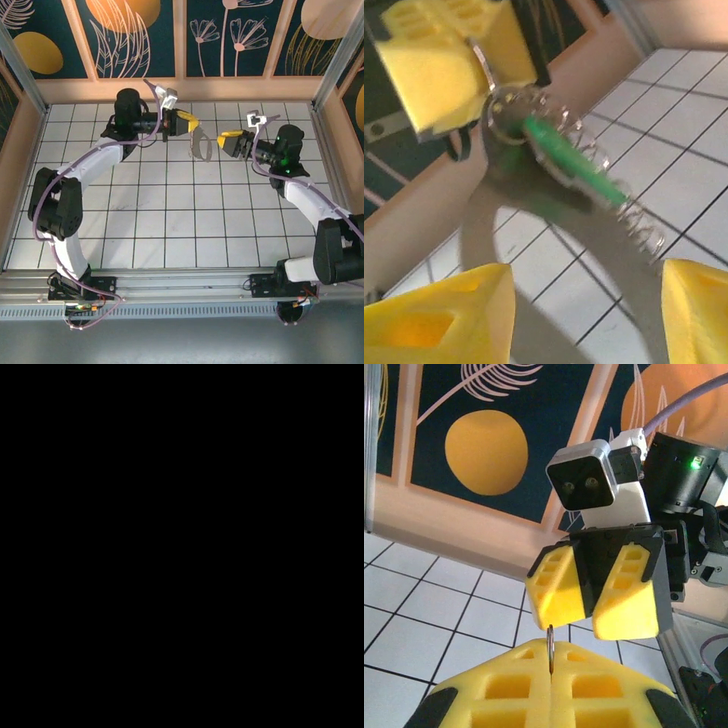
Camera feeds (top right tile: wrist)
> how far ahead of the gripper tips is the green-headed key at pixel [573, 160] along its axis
5.4 cm
